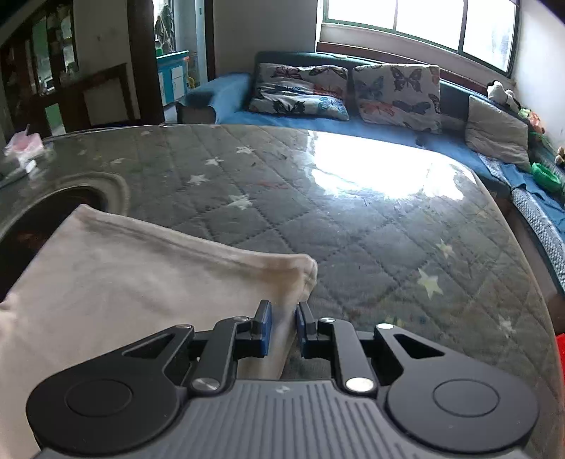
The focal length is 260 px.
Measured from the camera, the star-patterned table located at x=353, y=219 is 24.9cm away.
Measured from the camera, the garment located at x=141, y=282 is 18.1cm away.
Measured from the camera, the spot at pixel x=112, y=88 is 177.0cm away.
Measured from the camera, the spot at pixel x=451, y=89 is 131.6cm away.
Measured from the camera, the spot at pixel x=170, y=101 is 272.3cm away.
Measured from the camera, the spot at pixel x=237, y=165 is 31.8cm away.
